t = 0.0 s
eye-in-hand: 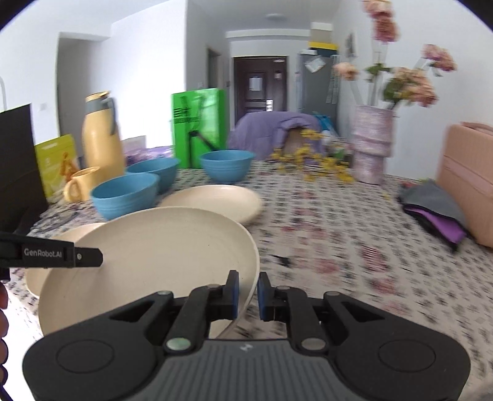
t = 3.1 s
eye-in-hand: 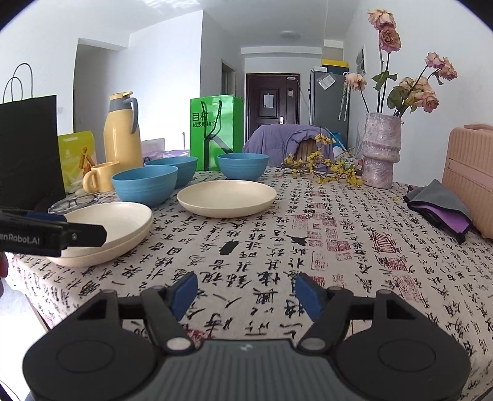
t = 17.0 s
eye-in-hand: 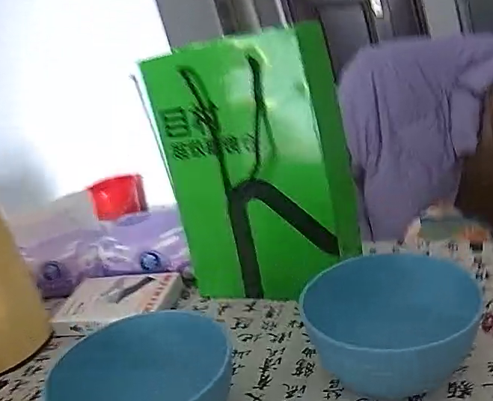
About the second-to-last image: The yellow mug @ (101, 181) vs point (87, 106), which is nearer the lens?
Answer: yellow mug @ (101, 181)
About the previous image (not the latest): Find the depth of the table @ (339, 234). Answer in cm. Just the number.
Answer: 34.7
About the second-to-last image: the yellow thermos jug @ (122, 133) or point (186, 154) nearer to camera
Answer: yellow thermos jug @ (122, 133)
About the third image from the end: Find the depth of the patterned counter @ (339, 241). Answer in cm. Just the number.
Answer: 36.1
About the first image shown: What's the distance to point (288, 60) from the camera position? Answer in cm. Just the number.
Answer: 387.8
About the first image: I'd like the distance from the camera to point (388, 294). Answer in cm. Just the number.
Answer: 24.6
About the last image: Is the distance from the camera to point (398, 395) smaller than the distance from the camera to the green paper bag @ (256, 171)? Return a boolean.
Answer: True
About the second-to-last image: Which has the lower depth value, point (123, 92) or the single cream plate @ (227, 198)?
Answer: single cream plate @ (227, 198)
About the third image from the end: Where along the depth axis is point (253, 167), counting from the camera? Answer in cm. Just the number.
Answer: 75.7
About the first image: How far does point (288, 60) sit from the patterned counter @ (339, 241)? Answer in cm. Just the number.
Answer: 496.9
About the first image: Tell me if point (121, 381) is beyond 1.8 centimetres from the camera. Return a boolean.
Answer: True
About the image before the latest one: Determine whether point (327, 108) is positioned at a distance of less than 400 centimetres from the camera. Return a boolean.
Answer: True
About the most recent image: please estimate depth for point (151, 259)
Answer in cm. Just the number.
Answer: 66.6
